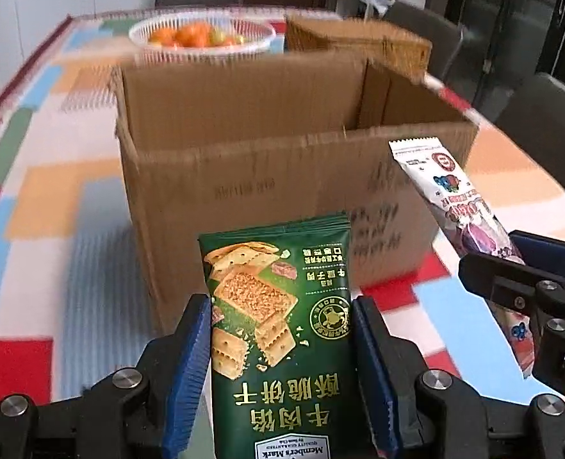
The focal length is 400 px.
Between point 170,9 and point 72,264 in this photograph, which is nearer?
point 72,264

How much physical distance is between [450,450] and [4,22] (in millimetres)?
2070

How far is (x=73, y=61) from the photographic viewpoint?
0.679 m

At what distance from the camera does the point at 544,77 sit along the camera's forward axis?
24.87 inches

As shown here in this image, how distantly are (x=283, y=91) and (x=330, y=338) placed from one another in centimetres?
26.7

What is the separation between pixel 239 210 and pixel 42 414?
157mm

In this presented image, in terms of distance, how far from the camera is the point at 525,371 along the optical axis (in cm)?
14.7

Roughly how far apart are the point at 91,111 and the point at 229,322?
0.517 m

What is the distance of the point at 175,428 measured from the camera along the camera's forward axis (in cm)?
7.2

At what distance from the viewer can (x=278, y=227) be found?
0.136 metres

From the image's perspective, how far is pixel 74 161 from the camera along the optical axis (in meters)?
0.424

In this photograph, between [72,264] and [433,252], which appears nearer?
[72,264]

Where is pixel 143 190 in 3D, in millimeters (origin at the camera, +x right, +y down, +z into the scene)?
(-68, -18, 182)

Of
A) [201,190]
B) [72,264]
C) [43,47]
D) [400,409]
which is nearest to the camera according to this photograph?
[400,409]

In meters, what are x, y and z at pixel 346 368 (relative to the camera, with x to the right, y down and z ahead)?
(0.019, 0.041, 0.111)

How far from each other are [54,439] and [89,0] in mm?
2132

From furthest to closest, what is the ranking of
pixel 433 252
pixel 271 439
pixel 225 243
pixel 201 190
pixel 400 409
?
pixel 433 252, pixel 201 190, pixel 225 243, pixel 271 439, pixel 400 409

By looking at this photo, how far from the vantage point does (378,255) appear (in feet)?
0.979

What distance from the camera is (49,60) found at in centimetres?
67.3

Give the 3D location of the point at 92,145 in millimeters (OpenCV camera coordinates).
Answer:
(-241, -103, 451)

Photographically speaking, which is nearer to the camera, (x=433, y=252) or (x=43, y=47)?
(x=433, y=252)

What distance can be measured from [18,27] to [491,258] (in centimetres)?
222.2

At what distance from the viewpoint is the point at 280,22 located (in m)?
0.990
